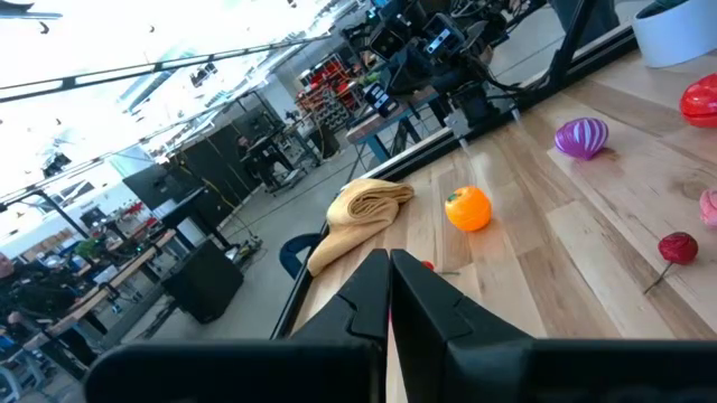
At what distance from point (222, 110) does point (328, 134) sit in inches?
59.45

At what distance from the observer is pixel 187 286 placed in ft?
10.895

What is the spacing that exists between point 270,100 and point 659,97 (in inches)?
202.82

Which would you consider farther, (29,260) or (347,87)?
(347,87)

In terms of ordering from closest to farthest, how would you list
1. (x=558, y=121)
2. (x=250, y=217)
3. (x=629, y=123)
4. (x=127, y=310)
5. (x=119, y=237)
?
(x=629, y=123), (x=558, y=121), (x=127, y=310), (x=119, y=237), (x=250, y=217)

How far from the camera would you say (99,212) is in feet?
12.197

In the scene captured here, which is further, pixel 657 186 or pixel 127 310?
pixel 127 310

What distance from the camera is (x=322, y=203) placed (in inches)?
170.54

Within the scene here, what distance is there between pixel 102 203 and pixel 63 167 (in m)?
0.499

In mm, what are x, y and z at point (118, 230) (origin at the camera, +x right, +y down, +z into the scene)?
(-2545, 268, 3767)

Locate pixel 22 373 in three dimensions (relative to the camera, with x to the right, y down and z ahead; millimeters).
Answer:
(-2814, 1406, 2998)

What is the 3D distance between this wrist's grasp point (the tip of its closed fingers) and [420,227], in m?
0.428

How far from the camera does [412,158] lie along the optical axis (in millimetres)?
791

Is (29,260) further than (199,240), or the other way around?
(199,240)

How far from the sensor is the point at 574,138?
410 millimetres

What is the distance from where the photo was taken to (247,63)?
498.3 cm

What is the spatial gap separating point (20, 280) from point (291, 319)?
11.239 feet

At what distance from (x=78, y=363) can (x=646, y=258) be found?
3867 millimetres

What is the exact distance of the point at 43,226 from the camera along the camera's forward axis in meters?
3.355

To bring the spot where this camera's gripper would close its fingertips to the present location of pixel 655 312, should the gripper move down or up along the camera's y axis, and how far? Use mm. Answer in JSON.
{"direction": "down", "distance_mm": 51}

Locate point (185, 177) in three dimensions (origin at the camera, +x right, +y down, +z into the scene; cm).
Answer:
(-215.6, -33.2, 443.0)

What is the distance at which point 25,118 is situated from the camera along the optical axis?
11.413 ft

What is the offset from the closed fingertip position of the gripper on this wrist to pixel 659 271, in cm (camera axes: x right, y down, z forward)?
(20.1, 2.8, 14.5)

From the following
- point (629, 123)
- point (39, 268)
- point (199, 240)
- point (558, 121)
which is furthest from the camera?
point (199, 240)

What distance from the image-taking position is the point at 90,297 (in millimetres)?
2866

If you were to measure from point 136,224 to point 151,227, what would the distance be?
6.22 inches

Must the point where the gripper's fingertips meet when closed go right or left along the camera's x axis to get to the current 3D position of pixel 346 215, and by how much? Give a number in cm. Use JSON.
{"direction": "left", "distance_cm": 3.4}
